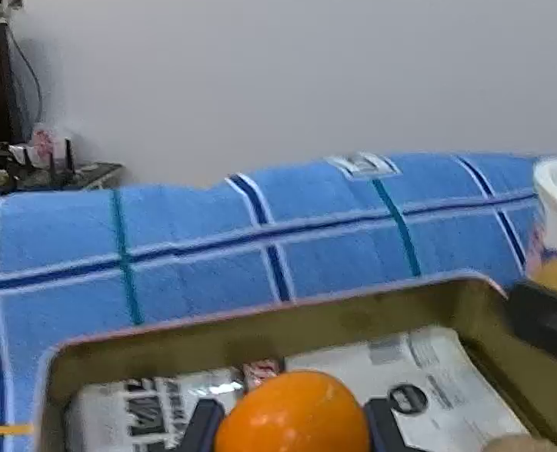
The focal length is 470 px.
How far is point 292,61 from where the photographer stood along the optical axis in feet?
3.804

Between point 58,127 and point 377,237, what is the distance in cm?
156.0

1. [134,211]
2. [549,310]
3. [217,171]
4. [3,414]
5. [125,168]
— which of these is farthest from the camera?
[125,168]

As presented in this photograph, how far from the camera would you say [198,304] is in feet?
0.755

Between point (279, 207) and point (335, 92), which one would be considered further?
point (335, 92)

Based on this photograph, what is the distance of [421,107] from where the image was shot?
108.7 centimetres

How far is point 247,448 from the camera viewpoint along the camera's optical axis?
86mm

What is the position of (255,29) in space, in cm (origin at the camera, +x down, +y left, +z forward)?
(-51.7, 6.3, 115.9)

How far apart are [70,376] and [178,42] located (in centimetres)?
124.0

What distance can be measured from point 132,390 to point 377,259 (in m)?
0.145

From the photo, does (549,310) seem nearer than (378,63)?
Yes

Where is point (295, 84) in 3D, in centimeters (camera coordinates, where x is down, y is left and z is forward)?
(-36.9, -4.1, 118.3)

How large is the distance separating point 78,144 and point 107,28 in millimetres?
426

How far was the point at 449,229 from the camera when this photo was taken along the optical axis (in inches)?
10.70

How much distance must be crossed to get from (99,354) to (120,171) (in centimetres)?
140.4

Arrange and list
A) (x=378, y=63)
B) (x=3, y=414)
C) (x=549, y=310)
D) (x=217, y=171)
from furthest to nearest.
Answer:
(x=217, y=171)
(x=378, y=63)
(x=3, y=414)
(x=549, y=310)

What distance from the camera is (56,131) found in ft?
5.017

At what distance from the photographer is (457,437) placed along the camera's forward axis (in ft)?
0.583

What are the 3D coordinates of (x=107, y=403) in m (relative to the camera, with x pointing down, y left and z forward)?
(0.074, 0.075, 0.183)

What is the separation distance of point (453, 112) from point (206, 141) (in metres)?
0.689

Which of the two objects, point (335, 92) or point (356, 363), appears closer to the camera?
point (356, 363)

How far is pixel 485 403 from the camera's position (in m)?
0.194

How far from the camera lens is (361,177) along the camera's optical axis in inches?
11.15
